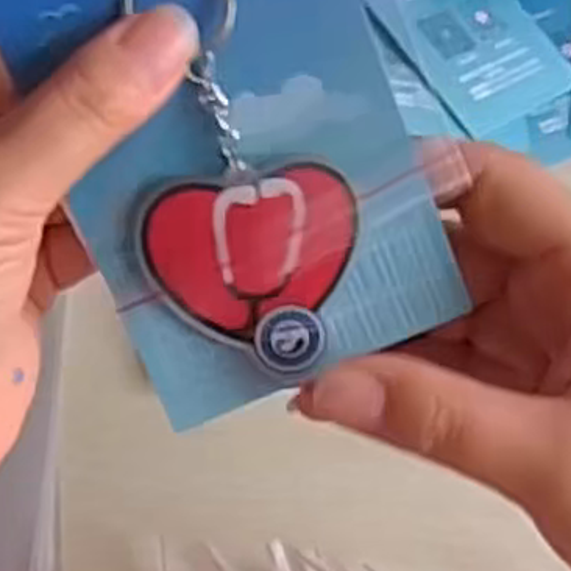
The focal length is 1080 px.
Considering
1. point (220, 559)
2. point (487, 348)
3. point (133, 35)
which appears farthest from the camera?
point (220, 559)

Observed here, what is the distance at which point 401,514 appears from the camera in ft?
1.294

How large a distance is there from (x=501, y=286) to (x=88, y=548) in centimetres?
18.8

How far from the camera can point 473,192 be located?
10.33 inches

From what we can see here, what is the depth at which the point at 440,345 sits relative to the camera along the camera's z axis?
0.294 meters

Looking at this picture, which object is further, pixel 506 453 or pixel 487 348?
pixel 487 348

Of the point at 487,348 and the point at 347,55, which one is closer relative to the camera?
the point at 347,55

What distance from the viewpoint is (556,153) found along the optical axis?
489mm

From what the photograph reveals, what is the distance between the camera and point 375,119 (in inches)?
10.19

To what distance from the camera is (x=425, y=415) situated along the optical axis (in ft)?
0.802

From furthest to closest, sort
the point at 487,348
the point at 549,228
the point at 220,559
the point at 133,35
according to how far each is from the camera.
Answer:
the point at 220,559, the point at 487,348, the point at 549,228, the point at 133,35

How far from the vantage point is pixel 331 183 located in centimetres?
25.6

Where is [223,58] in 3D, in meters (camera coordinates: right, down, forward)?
(-0.014, -0.052, 0.248)

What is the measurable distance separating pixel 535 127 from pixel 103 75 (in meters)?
0.300

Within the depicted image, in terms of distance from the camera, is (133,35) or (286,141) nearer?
(133,35)

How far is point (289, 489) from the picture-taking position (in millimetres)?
400

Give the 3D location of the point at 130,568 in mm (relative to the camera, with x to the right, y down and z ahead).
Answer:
(-55, 101, 380)

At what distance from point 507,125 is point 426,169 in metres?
0.228

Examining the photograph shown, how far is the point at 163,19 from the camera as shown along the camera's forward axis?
23.5 cm

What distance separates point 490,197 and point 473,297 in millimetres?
28

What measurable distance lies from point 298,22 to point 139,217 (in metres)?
0.058

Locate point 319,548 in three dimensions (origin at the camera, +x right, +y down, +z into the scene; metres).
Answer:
(0.012, 0.094, 0.390)

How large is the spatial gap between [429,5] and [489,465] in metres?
0.294
